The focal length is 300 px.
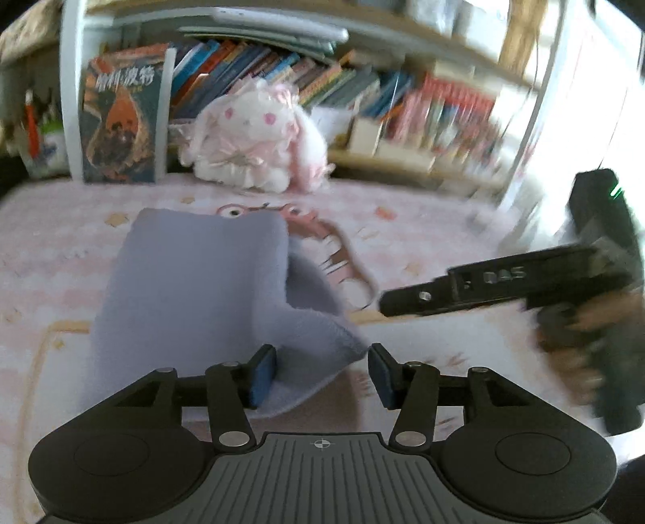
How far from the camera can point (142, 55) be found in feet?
0.992

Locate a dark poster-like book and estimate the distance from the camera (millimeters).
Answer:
(121, 125), 354 millimeters

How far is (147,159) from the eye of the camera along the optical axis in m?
0.387

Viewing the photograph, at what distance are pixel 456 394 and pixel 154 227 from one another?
0.918ft

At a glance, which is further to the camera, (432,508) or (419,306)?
(419,306)

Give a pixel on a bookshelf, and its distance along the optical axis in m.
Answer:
[362, 84], 0.495 m

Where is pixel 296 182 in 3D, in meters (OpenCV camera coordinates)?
(-0.041, -0.145, 0.445)

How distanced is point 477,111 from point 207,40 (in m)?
0.577

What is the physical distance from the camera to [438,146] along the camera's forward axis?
0.565 meters

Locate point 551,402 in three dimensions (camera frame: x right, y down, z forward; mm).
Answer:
(251, 138, 240)

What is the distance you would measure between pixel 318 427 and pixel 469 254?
14.11 inches

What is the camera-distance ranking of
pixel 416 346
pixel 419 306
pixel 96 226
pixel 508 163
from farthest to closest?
pixel 508 163
pixel 96 226
pixel 416 346
pixel 419 306

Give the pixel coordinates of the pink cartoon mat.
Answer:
(423,355)

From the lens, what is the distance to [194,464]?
0.158 ft

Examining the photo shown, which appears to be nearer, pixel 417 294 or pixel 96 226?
pixel 417 294

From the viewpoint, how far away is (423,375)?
0.092m

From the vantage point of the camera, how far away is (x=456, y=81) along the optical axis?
19.50 inches

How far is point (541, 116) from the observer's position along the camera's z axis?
46.7 cm

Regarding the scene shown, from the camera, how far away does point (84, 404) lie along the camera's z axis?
0.156 meters

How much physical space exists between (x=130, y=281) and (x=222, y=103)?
30.6 centimetres
